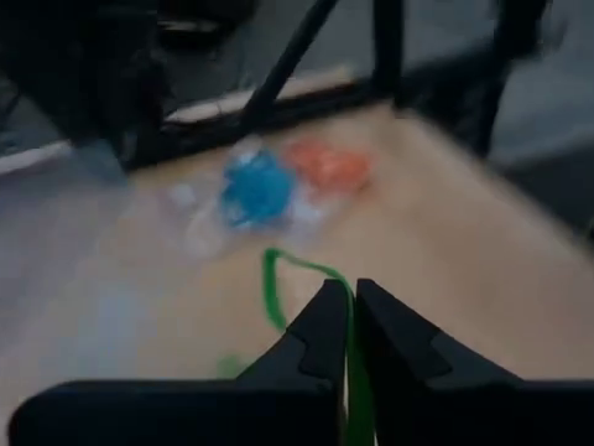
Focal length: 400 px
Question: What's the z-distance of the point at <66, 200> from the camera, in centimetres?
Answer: About 54.2cm from the camera.

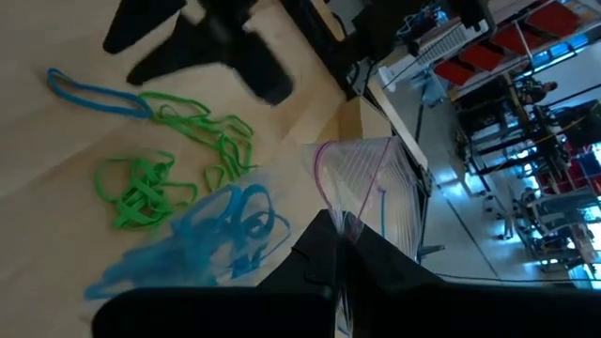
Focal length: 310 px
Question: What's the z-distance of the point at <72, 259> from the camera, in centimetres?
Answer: About 22.1cm from the camera.

